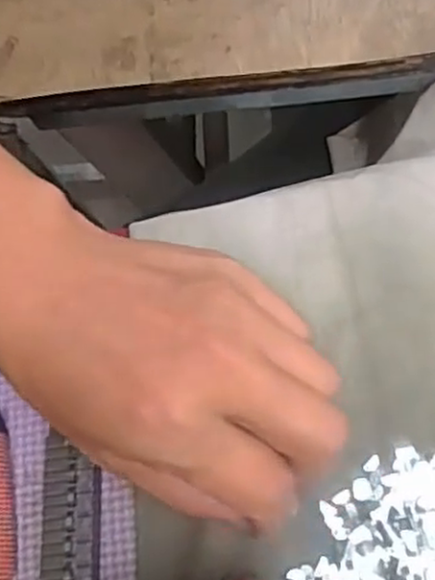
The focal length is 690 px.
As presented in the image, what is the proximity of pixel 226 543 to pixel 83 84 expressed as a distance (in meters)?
0.19

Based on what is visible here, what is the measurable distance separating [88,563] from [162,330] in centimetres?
9.9

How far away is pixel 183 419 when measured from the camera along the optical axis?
193 mm

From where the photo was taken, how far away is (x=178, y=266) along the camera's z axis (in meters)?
0.23

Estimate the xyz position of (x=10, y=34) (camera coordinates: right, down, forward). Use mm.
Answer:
(-90, -113, 306)

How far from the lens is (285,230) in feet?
0.95

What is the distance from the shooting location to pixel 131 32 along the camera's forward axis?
0.30m

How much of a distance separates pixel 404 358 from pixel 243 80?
0.13 m

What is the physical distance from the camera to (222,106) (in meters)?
0.34

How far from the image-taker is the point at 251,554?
252 millimetres

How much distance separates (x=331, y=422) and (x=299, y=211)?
112mm

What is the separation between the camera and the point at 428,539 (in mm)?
239

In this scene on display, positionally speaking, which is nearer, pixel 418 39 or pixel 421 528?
pixel 421 528

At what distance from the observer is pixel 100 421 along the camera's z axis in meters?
0.20

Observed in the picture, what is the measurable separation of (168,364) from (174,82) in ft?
0.46

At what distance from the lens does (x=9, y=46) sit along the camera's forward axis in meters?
0.30

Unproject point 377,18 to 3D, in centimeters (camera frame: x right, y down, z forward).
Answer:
(6.7, -11.5, 27.5)

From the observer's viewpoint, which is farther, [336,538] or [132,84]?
[132,84]

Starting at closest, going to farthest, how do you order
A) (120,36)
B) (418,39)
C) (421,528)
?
(421,528) → (418,39) → (120,36)

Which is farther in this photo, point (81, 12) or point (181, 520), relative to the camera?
point (81, 12)

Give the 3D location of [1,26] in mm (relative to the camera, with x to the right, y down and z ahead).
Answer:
(-95, -117, 308)

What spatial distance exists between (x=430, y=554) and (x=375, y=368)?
0.217 ft

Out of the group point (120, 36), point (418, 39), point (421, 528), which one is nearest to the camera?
point (421, 528)
